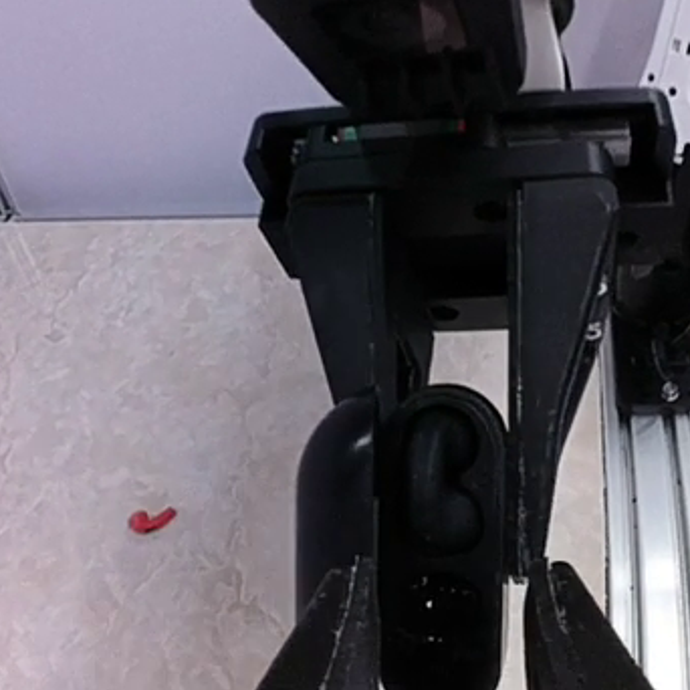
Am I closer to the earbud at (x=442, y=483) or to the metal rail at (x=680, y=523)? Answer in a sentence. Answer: Go with the earbud.
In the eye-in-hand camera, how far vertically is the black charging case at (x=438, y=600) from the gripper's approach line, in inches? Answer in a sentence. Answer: I'd say 0.9 inches down.
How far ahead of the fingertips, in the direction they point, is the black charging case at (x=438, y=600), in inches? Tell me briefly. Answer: 0.6 inches more.
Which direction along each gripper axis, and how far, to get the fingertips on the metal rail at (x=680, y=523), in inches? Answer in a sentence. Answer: It's 5.7 inches right, 9.3 inches down and 8.3 inches forward.
